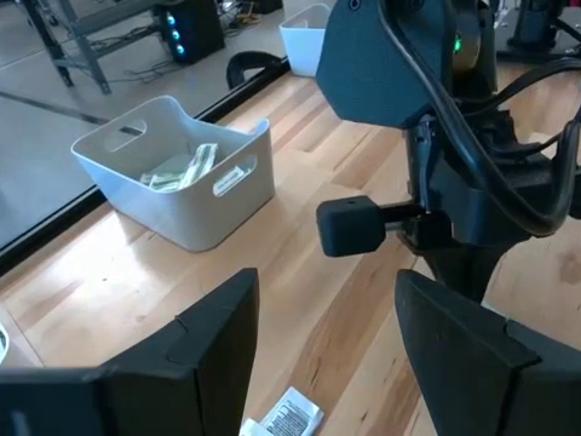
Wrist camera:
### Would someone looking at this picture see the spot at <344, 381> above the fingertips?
No.

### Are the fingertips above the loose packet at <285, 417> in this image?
Yes.

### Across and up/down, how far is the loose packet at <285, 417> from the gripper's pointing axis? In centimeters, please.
Move 1.8 cm left and 15.2 cm down.

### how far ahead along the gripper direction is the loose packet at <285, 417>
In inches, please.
Roughly 3.9 in ahead of the tips.

